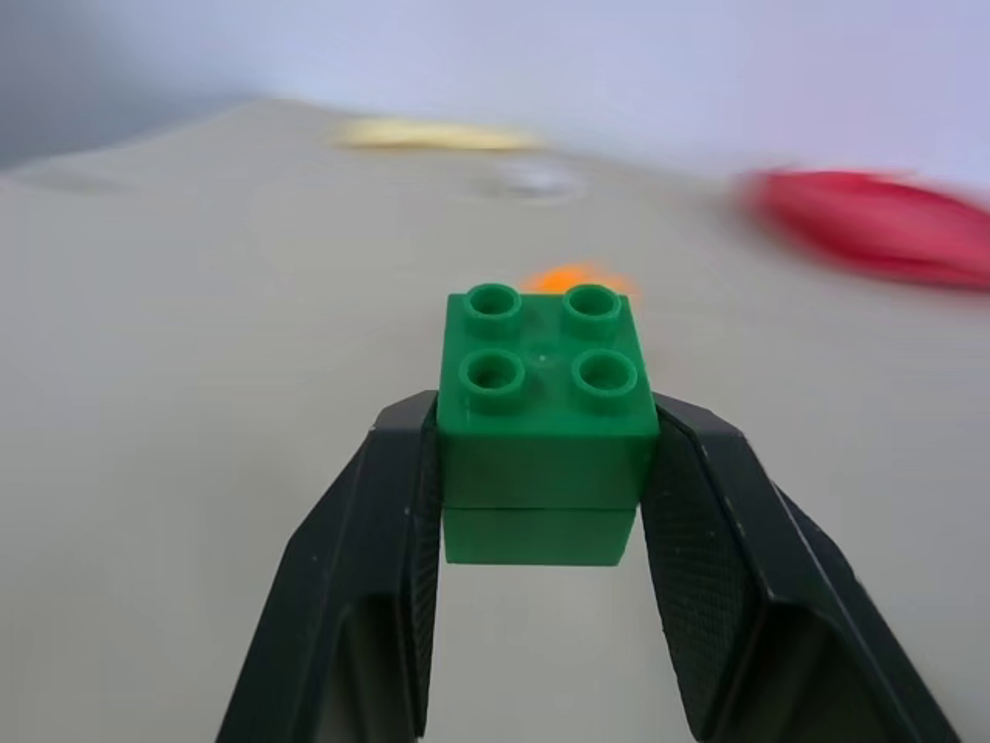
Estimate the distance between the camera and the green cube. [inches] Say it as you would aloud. three inches
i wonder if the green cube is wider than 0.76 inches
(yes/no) yes
